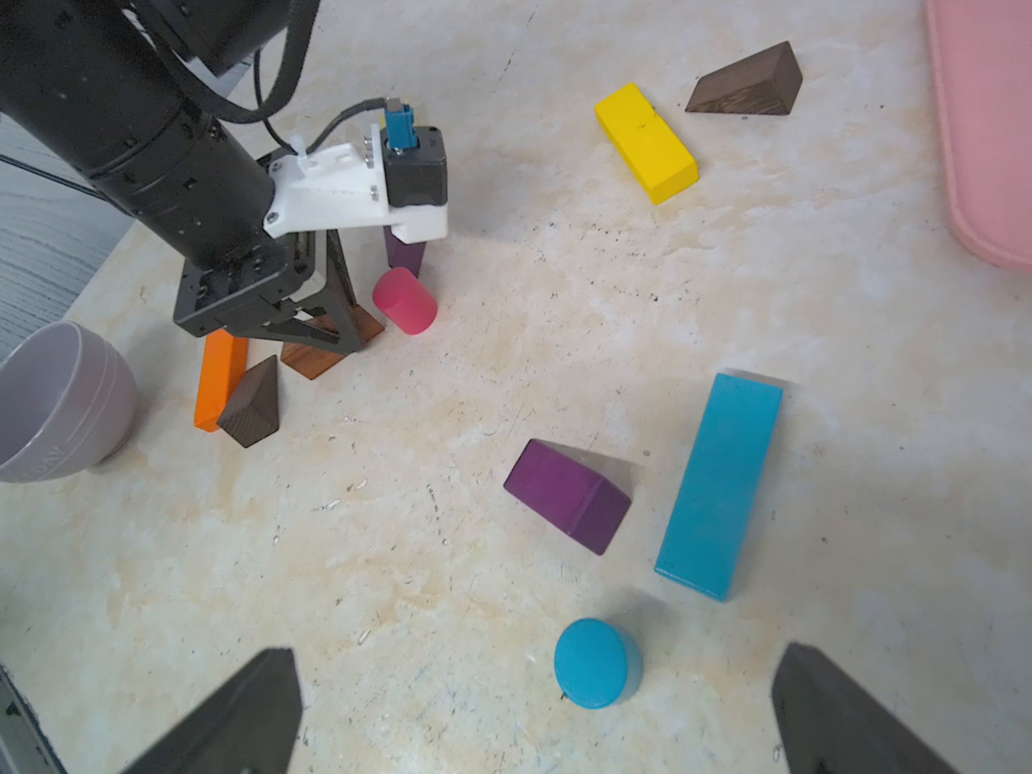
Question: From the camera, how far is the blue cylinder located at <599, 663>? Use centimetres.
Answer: 18.9 centimetres

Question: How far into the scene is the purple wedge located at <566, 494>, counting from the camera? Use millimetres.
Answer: 232 millimetres

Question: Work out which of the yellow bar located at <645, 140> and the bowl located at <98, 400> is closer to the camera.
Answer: the yellow bar

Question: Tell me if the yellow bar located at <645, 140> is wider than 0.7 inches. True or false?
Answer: true

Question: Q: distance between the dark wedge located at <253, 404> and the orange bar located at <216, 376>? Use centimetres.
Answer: 6.3 centimetres

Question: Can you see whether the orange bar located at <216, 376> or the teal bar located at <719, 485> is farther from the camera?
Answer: the orange bar

